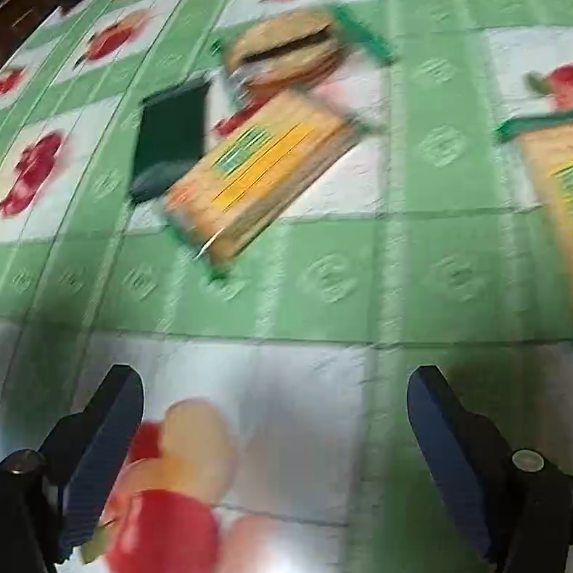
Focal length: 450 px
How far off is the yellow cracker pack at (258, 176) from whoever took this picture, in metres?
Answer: 0.199
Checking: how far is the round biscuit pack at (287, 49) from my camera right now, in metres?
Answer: 0.246
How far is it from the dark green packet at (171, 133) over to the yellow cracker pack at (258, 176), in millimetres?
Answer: 93
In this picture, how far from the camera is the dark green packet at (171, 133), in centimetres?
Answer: 26.2
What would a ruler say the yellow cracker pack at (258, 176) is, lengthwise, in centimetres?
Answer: 9.3
